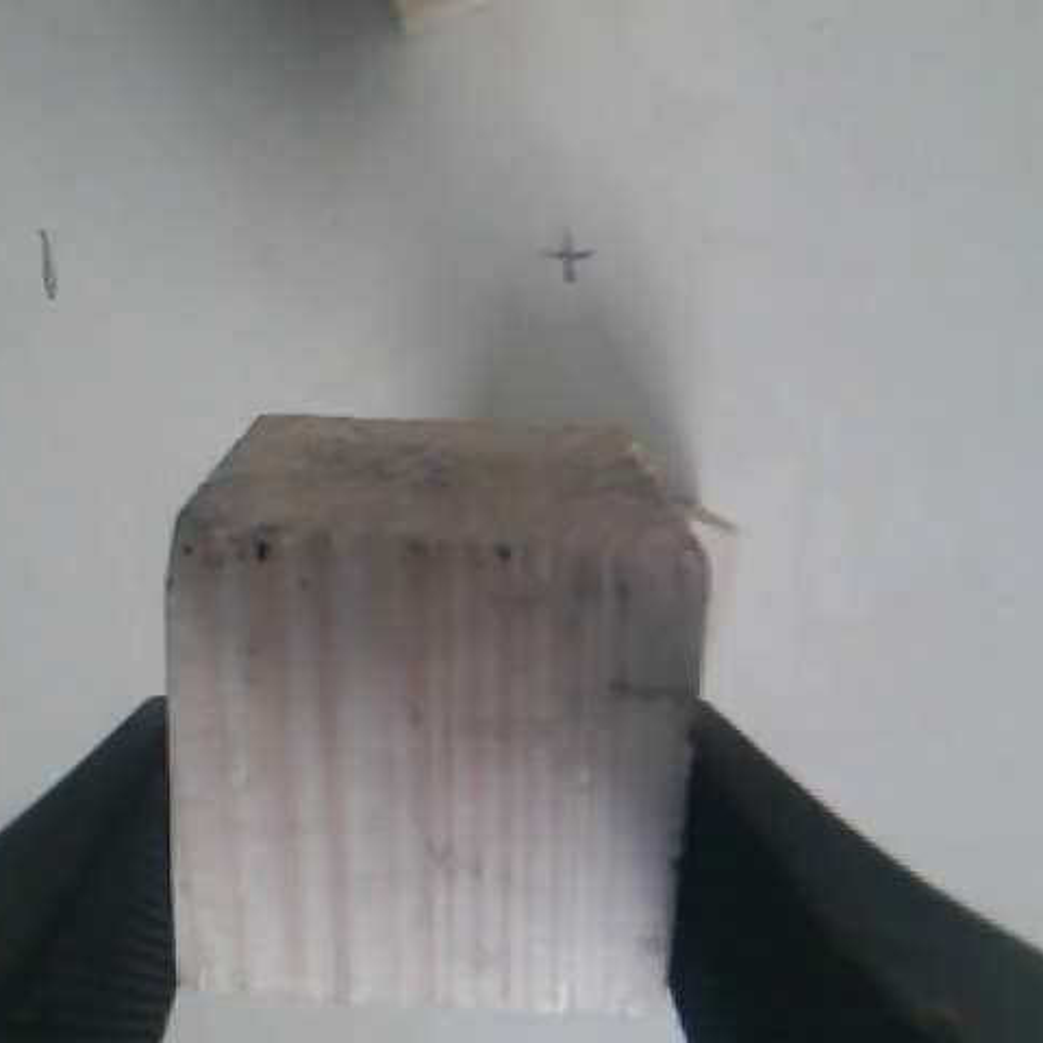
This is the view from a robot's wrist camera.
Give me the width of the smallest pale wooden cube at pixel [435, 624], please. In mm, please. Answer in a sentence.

From the image, the width of the smallest pale wooden cube at pixel [435, 624] is estimated at 44 mm.

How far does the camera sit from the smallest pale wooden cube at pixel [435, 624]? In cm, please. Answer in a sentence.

The depth of the smallest pale wooden cube at pixel [435, 624] is 8.9 cm.

